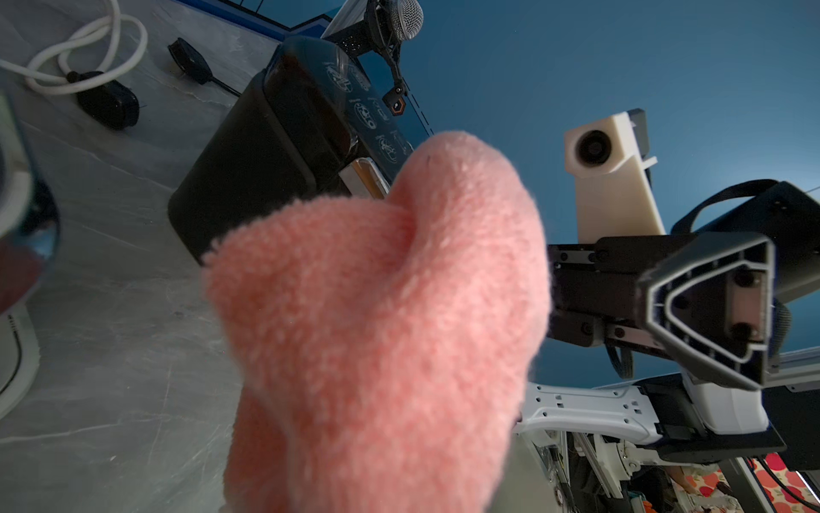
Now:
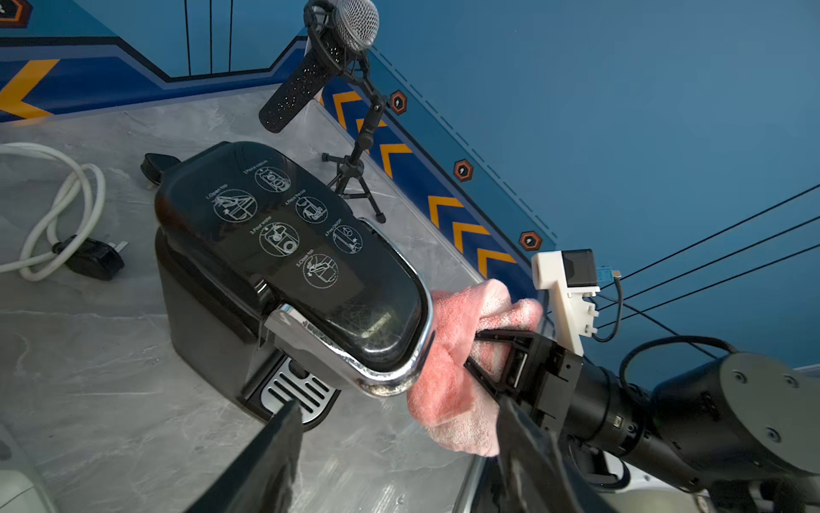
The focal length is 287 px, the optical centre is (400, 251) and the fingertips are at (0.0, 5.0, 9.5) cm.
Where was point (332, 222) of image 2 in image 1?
[393, 128]
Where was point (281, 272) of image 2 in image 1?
[366, 136]
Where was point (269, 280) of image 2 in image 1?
[359, 137]
